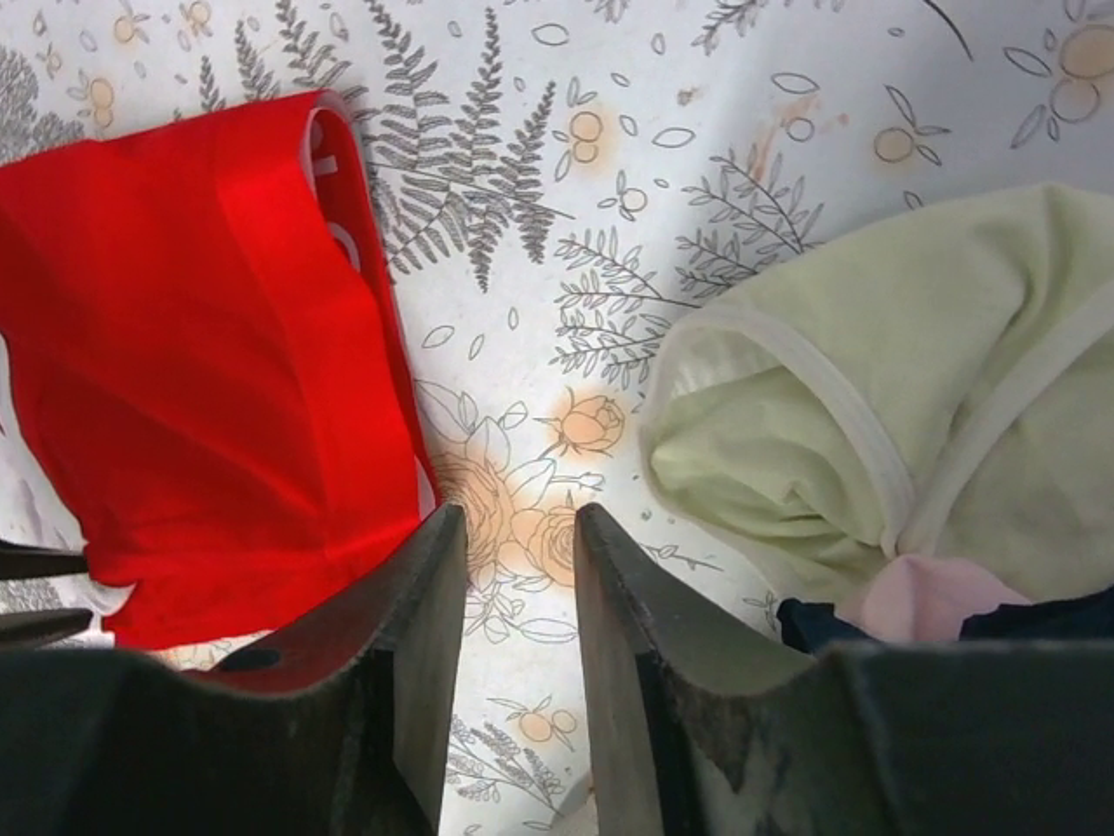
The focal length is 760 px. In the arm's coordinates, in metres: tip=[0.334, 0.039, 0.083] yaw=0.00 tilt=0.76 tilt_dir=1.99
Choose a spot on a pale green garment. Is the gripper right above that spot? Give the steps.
Pale green garment: at (963, 392)
Going straight down, the gripper lands at: (618, 440)
Error right in the image ~ 0.085 m
Error up in the image ~ 0.021 m
Image right, in the arm's axes = (cos(yaw), sin(yaw)) = (cos(0.00), sin(0.00)) = (1.000, 0.000)
Image up, in the arm's axes = (-sin(yaw), cos(yaw)) = (0.000, 1.000)
Move = error right * image right + error up * image up = 0.085 * (1.000, 0.000) + 0.021 * (0.000, 1.000) = (0.085, 0.021) m
Target = tip + move = (0.334, 0.039) + (0.085, 0.021) = (0.419, 0.060) m
Distance to move = sqrt(0.085**2 + 0.021**2) = 0.088 m
Lined up (within 0.02 m)? 0.088 >= 0.02, so no
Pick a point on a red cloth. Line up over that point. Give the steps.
Red cloth: at (143, 253)
Going straight down, the gripper lands at: (618, 440)
Error right in the image ~ -0.170 m
Error up in the image ~ 0.057 m
Image right, in the arm's axes = (cos(yaw), sin(yaw)) = (cos(0.00), sin(0.00)) = (1.000, 0.000)
Image up, in the arm's axes = (-sin(yaw), cos(yaw)) = (0.000, 1.000)
Move = error right * image right + error up * image up = -0.170 * (1.000, 0.000) + 0.057 * (0.000, 1.000) = (-0.170, 0.057) m
Target = tip + move = (0.334, 0.039) + (-0.170, 0.057) = (0.164, 0.096) m
Distance to move = sqrt((-0.170)**2 + 0.057**2) = 0.179 m
Lined up before moving (within 0.02 m)? 0.179 >= 0.02, so no
